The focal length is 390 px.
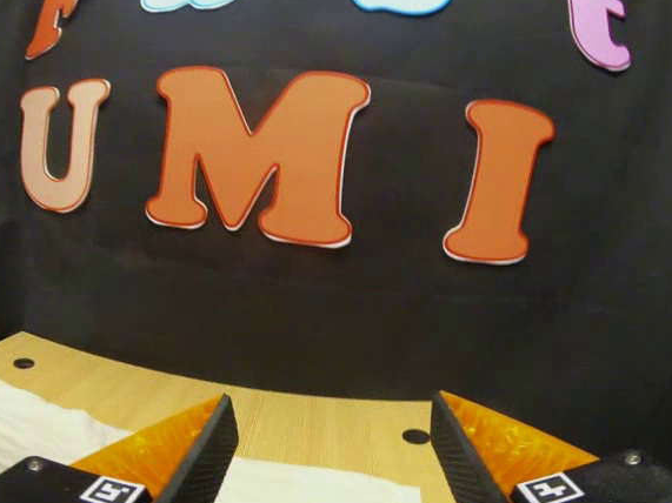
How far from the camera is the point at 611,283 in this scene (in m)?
0.554

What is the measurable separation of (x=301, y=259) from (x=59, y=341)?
1.997 feet

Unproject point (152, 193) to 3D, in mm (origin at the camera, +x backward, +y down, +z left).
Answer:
(-564, -108, 304)

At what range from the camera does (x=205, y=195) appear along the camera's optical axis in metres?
0.559

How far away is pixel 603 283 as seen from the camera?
556mm

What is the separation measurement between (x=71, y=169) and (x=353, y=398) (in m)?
0.739

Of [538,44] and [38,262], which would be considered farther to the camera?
[38,262]

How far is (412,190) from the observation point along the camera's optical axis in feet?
1.755

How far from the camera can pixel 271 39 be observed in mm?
490

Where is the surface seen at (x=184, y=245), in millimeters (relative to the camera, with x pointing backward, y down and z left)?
(-589, -11, 252)

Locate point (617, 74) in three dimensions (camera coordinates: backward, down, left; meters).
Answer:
(-0.461, -0.353, -0.511)

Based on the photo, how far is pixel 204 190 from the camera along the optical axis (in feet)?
1.824

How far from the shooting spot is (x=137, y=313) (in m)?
0.632

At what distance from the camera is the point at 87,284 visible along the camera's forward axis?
61.2 cm

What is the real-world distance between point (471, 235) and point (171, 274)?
0.499 m

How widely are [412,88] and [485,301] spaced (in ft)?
1.296

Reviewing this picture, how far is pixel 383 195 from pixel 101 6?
696 millimetres

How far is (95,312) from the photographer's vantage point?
0.628 m

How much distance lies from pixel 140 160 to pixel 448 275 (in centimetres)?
54.6
